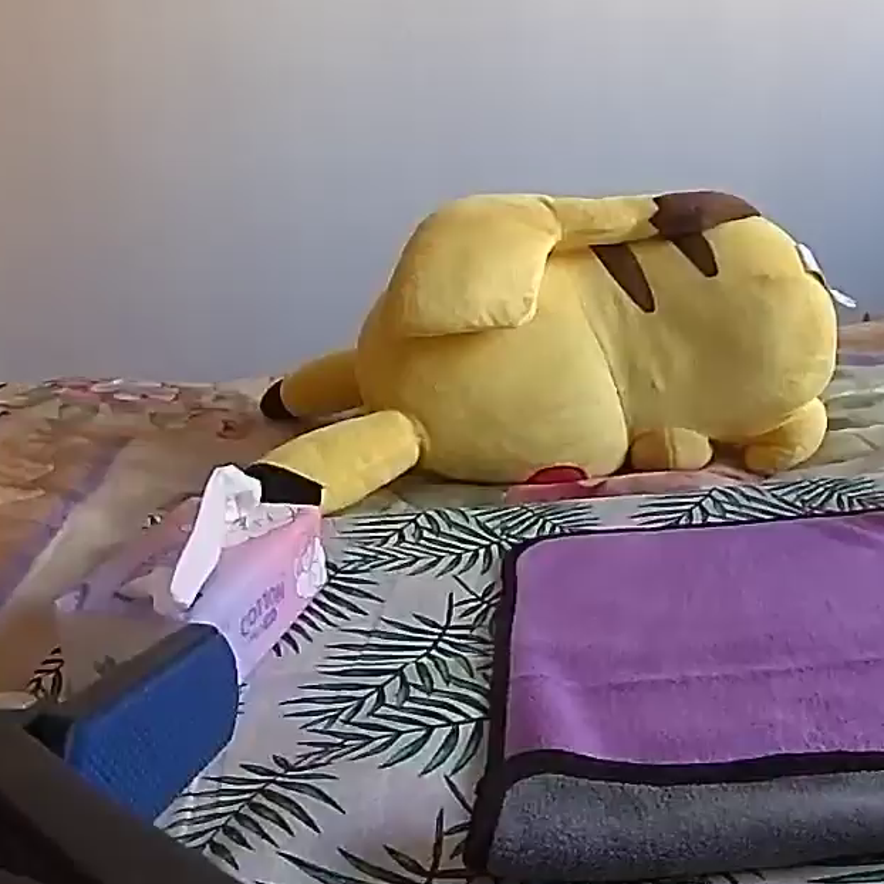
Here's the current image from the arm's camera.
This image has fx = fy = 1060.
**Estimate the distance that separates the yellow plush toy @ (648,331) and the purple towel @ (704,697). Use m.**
0.403

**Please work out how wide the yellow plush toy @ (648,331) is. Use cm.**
22.0

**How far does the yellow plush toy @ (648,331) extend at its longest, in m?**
0.463

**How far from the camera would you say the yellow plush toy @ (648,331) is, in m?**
0.831

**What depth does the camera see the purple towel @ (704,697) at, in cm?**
47.4

